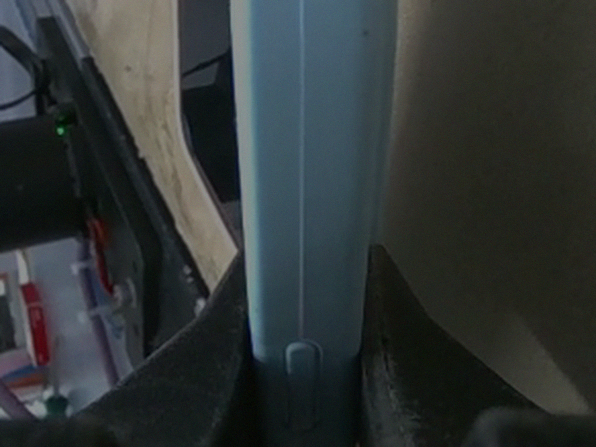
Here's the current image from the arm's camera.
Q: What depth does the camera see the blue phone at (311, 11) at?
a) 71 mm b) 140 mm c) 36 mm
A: a
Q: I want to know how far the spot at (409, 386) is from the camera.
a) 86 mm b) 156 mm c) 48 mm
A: a
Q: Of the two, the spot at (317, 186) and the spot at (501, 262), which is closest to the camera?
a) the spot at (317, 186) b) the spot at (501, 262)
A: a
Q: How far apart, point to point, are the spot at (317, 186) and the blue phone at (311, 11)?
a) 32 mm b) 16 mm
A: b
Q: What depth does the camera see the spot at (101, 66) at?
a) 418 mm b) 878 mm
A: a
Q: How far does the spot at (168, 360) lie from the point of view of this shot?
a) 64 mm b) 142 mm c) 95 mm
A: c
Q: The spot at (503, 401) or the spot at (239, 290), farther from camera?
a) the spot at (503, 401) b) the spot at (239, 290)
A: b
